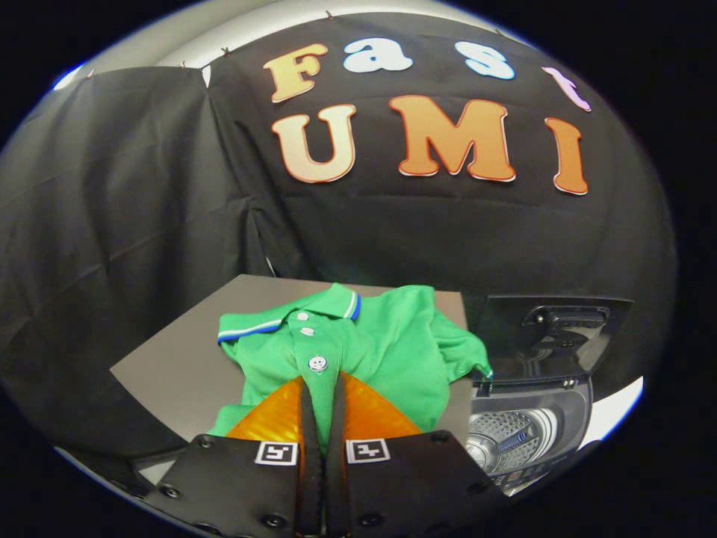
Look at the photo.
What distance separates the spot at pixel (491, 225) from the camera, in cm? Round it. about 70 cm
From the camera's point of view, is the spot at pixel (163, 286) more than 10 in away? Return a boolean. true
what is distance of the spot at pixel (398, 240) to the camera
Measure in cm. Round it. about 87 cm
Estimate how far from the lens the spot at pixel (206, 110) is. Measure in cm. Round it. about 68 cm
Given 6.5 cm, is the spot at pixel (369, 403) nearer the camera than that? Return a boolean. false
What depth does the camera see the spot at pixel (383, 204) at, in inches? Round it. about 32 in
